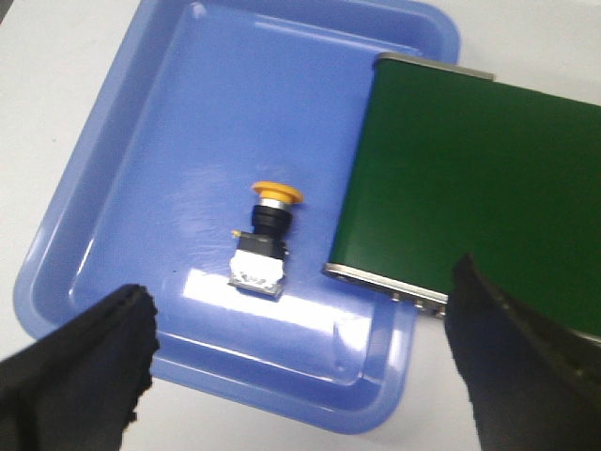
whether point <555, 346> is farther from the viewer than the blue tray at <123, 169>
No
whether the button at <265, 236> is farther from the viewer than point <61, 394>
Yes
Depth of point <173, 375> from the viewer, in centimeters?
29.2
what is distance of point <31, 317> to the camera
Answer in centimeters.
30.1
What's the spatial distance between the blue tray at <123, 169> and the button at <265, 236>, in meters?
0.135
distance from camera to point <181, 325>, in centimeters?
33.1
